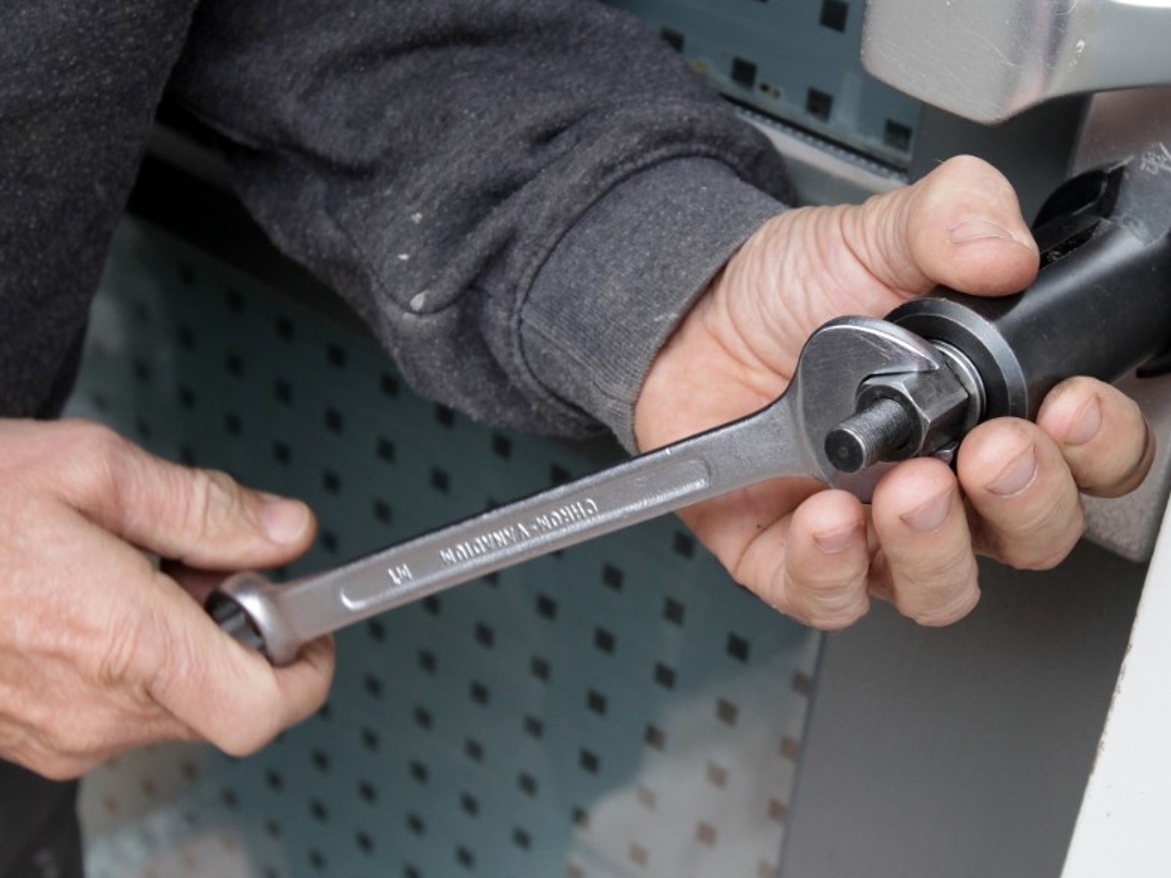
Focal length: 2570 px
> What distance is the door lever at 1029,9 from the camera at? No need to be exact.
25in
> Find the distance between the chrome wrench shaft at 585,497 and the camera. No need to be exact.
29in
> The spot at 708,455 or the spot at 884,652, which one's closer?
the spot at 708,455
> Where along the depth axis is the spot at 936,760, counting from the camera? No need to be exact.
33in
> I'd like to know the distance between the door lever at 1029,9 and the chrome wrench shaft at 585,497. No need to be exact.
8in
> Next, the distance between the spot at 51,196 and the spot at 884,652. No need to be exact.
13in
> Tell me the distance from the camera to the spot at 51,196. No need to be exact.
35in
